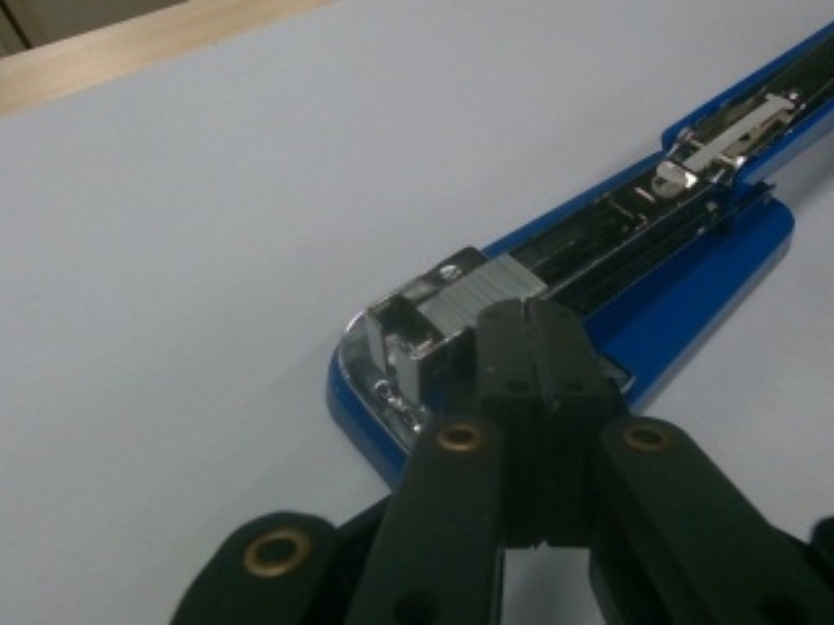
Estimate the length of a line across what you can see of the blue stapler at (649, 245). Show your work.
True size ≈ 4.4 cm
Edge pixels: (610, 181), (704, 334)
Size in the image = √((704 − 610)² + (334 − 181)²) = 180 px
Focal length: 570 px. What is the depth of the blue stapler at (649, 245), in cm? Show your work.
Distance from the camera = focal length × true size ÷ size in the image = 570 × 4.4 ÷ 180 = 13.9 cm
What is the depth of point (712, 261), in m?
0.148
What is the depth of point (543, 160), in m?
0.192
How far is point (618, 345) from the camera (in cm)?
12.9
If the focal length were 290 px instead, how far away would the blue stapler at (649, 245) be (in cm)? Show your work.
Distance from the camera = focal length × true size ÷ size in the image = 290 × 4.4 ÷ 180 = 7.1 cm
